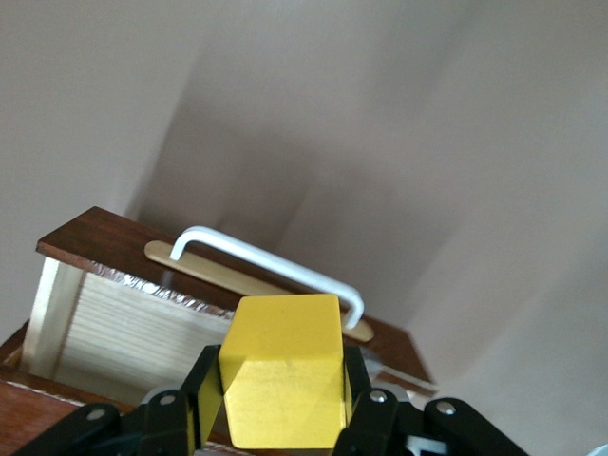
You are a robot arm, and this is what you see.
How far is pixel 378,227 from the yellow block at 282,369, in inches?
12.9 in
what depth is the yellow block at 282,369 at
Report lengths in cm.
13.8 cm
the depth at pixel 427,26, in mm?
360 mm
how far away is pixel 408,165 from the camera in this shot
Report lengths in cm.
41.7 cm
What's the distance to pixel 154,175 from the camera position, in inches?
16.1 in
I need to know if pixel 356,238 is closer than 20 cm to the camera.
no
